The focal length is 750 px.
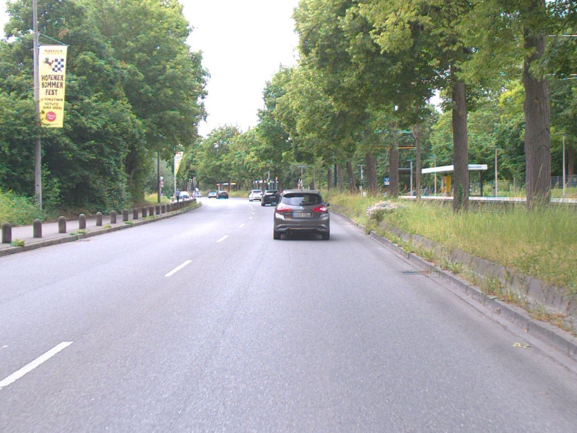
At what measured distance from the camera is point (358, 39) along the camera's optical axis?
20714 mm

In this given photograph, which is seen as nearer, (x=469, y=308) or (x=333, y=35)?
(x=469, y=308)

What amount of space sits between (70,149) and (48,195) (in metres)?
2.58

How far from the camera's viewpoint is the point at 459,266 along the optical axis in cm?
1301

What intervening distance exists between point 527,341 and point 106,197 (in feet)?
127

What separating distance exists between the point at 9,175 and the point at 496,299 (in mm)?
28966

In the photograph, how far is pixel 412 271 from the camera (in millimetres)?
14914

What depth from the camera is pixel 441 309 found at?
10.1 metres

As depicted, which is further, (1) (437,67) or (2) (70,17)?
(2) (70,17)

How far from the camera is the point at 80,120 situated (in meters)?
38.2

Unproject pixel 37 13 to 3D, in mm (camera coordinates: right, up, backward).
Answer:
(-11399, 8792, -34283)

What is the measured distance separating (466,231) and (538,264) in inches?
163

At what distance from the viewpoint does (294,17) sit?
72.7 feet

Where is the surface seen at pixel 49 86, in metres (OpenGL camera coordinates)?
(-10.83, 5.64, -34.28)

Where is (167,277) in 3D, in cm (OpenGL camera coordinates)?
(-217, -103, -1357)

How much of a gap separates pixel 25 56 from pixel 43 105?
5.75 meters

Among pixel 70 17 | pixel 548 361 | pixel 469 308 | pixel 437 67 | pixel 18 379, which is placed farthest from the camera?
pixel 70 17

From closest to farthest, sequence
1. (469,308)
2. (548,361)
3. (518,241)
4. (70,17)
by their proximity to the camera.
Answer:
1. (548,361)
2. (469,308)
3. (518,241)
4. (70,17)

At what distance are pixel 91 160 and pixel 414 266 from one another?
2582 cm

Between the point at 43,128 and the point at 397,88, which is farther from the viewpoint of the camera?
the point at 43,128

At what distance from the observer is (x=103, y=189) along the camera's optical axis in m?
44.8

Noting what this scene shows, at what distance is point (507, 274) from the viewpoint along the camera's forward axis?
11.0 m

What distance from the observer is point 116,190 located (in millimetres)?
46933
